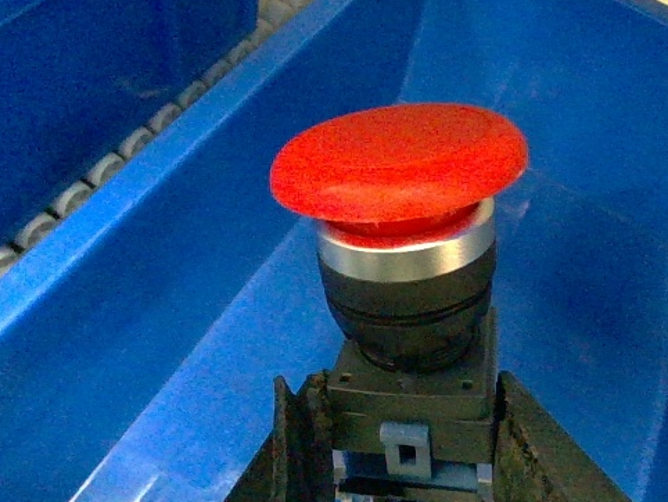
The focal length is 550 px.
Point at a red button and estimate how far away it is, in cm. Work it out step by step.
Location: (398, 164)
Opposite edges: (275, 193), (525, 143)
Apparent span = √((525 - 275)² + (193 - 143)²) = 255 px
Actual span ≈ 3.9 cm
Depth = focal length × actual span / apparent span = 550 × 3.9 / 255 = 8.4 cm
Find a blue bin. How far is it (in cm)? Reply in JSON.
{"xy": [653, 286], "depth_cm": 47.0}
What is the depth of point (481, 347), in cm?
9.4
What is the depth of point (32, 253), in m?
0.206
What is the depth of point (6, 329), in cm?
19.1
